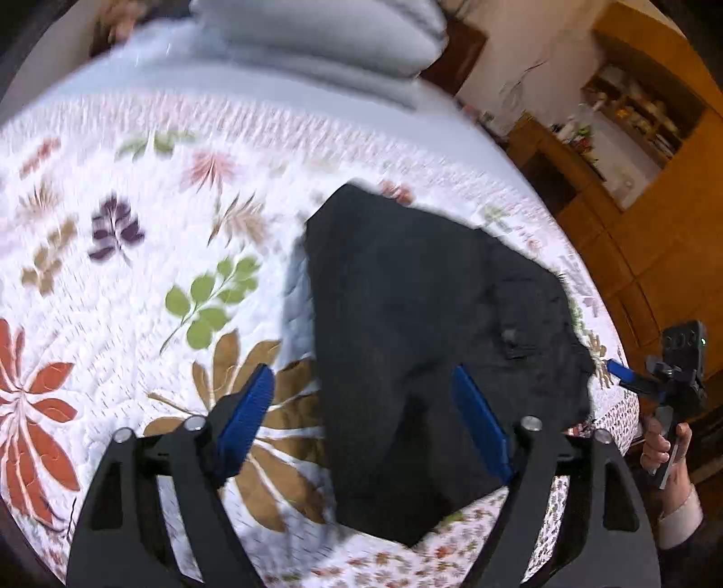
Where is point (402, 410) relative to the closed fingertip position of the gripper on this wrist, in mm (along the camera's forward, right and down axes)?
(1, 20, 23)

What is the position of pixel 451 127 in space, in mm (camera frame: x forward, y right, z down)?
(853, 331, -629)

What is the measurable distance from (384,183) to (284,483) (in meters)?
0.413

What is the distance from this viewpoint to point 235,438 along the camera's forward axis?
0.072 meters

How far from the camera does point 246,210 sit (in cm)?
26.8

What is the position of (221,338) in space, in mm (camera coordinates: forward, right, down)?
(182, -103, 31)

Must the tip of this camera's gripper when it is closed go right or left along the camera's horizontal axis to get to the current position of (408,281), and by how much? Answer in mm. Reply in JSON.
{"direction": "right", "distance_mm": 28}

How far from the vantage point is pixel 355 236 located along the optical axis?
17.4 centimetres

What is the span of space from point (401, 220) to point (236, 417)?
0.160 metres

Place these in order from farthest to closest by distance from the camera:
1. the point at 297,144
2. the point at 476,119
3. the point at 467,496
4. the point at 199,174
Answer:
the point at 476,119 → the point at 297,144 → the point at 199,174 → the point at 467,496

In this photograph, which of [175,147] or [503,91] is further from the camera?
[503,91]

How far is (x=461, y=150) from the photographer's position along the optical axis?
706mm

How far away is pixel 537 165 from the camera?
1734 mm

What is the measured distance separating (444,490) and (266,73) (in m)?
0.866

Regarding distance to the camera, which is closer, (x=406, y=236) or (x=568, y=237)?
(x=406, y=236)

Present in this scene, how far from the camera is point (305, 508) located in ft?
0.451

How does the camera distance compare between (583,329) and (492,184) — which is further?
(492,184)

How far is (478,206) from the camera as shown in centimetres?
50.7

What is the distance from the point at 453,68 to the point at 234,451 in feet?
6.848

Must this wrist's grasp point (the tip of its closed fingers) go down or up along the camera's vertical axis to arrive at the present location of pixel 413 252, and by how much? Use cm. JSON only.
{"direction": "up", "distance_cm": 6.4}

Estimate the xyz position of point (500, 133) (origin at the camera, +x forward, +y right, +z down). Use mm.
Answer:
(1642, 1044, -1237)

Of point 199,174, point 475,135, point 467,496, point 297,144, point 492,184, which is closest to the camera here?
point 467,496

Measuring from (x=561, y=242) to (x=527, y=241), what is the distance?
0.280 meters

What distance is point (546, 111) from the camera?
1652 mm

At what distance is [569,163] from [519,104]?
0.691m

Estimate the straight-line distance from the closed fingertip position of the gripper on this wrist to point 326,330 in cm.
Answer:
3.6

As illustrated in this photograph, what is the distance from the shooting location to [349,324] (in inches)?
6.01
